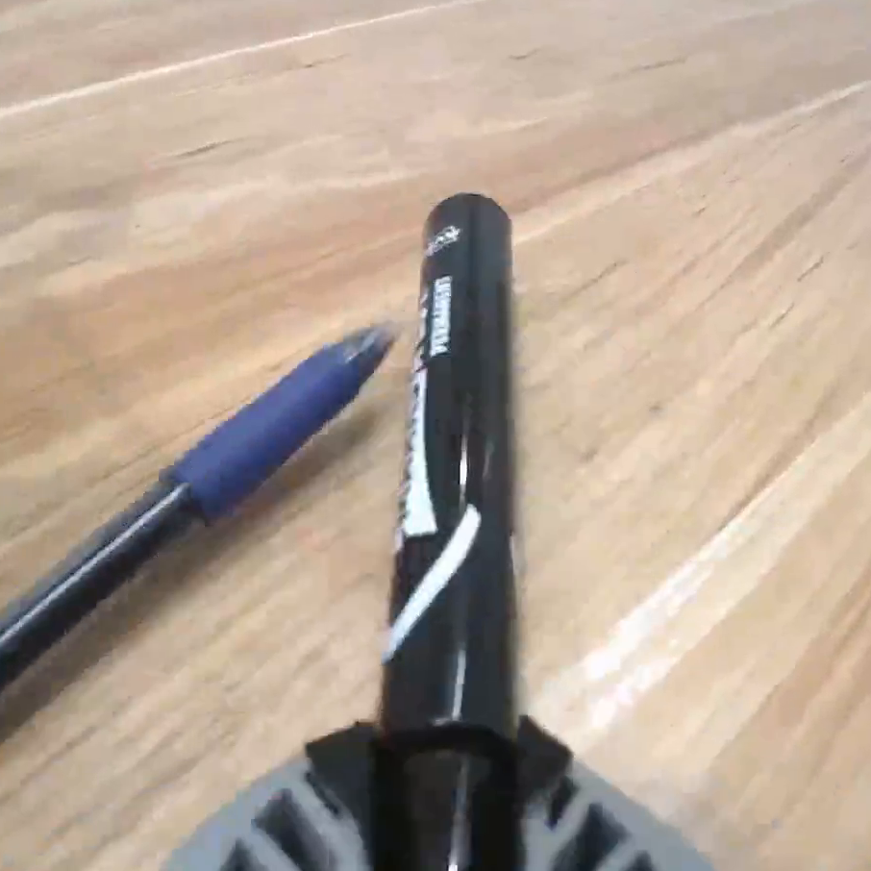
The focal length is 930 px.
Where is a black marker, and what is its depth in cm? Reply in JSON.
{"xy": [446, 788], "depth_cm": 10.8}
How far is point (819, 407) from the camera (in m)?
0.19
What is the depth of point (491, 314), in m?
0.17
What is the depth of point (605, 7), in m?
0.41
